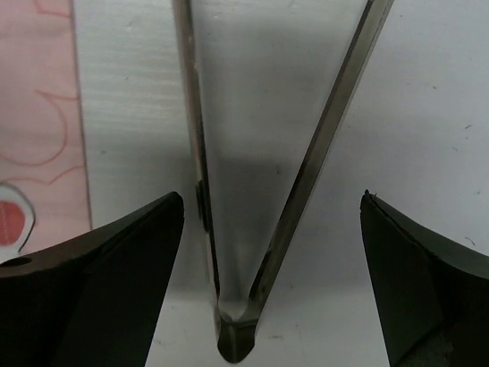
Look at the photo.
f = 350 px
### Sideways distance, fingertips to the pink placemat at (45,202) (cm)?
9.5 cm left.

